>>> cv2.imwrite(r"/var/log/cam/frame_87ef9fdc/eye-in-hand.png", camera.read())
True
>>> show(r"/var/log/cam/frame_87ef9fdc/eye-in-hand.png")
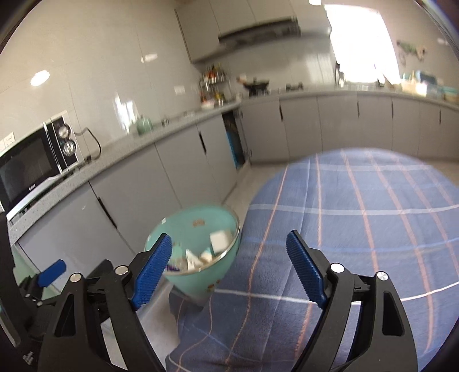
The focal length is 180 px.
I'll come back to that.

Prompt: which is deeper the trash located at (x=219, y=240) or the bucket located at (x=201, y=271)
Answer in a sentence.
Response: The farther one is the trash.

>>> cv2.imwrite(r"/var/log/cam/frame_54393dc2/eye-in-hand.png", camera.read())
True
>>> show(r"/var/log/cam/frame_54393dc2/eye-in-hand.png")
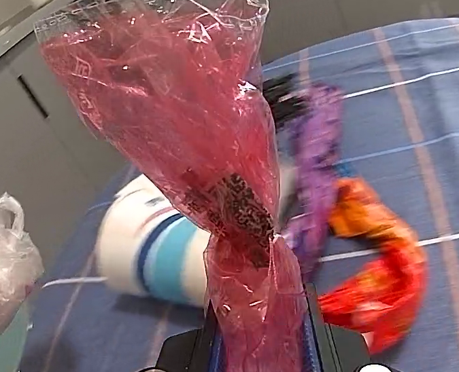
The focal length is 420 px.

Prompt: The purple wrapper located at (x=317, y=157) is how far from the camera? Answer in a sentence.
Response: That's 10.2 inches.

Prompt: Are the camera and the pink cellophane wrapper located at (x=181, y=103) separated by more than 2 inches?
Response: yep

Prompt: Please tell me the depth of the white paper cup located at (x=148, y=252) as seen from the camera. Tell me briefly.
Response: Approximately 9.7 inches.

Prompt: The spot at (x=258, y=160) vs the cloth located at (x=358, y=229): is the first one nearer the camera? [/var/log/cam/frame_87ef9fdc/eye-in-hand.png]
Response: nope

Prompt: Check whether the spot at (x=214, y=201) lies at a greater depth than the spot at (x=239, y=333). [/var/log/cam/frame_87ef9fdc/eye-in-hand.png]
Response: yep

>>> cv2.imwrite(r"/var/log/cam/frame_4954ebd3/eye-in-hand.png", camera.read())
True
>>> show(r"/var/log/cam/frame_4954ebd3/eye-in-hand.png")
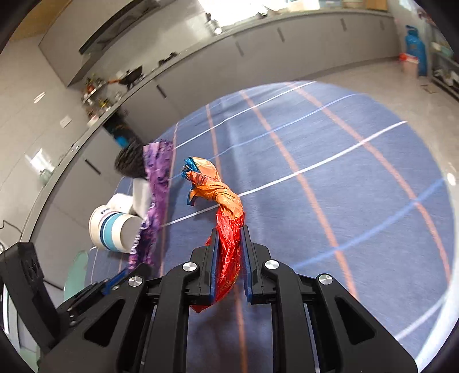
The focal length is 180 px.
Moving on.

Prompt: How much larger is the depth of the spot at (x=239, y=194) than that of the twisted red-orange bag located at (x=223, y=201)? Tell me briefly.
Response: Close to 2.7 inches.

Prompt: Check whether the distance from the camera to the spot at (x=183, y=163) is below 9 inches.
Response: nope

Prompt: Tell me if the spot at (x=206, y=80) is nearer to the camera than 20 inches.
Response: nope

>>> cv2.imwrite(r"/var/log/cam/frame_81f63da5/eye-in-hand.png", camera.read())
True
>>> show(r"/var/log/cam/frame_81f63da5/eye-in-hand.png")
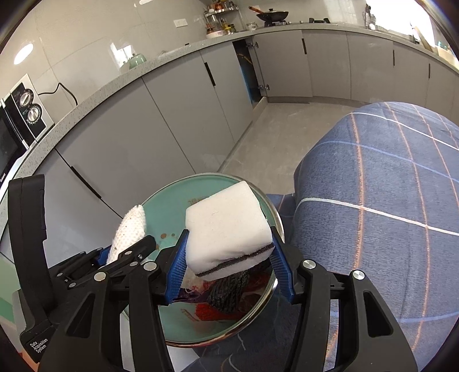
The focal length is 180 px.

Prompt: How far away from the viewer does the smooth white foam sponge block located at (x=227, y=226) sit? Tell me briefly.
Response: 4.1 inches, roughly.

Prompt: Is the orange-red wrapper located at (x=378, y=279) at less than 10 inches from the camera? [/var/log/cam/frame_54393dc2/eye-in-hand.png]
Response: yep

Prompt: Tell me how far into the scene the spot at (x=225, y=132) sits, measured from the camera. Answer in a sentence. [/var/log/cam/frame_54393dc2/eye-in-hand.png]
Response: That's 3.5 inches.

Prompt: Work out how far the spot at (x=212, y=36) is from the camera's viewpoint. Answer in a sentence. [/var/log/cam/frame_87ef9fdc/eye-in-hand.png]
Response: The camera is 61.4 inches from the spot at (x=212, y=36).

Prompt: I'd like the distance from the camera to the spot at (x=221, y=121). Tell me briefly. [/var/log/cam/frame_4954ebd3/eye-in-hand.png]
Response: About 13.1 inches.

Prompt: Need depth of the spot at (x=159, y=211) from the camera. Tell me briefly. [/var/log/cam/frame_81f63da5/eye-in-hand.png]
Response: Depth: 10.7 inches.

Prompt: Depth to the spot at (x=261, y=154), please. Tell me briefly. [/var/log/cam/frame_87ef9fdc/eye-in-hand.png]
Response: 77.2 inches from the camera.

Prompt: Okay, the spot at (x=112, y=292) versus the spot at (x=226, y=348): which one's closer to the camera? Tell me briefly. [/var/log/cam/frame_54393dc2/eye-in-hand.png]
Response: Looks like the spot at (x=226, y=348).

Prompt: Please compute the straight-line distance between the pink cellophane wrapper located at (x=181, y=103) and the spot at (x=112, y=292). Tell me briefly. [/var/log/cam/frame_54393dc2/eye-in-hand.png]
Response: 9.9 inches or so.

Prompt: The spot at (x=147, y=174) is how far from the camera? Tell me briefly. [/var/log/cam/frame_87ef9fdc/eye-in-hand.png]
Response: Maybe 31.4 inches.

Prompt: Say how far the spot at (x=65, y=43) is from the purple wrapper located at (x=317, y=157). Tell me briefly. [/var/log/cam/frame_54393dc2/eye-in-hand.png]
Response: Around 7.8 inches.

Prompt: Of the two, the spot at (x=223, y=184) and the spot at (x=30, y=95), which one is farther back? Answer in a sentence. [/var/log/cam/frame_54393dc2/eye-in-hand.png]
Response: The farther one is the spot at (x=30, y=95).

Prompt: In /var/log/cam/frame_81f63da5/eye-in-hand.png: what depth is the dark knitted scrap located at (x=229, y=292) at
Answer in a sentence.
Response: Its depth is about 7.9 inches.

